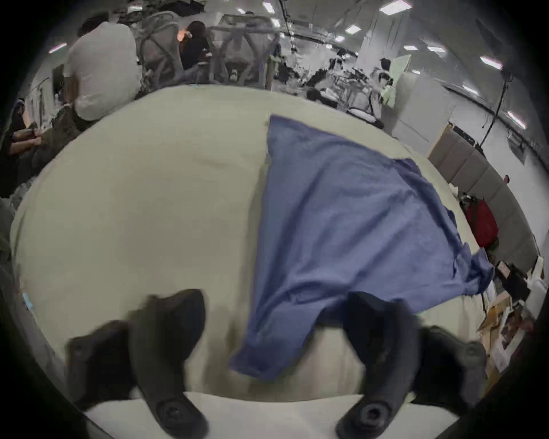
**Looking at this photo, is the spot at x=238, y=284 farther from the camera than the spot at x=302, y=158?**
no

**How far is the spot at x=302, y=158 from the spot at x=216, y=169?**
approximately 14.1 cm

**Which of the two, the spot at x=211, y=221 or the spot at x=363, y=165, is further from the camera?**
the spot at x=363, y=165

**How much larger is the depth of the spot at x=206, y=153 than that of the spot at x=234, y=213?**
approximately 6.2 cm

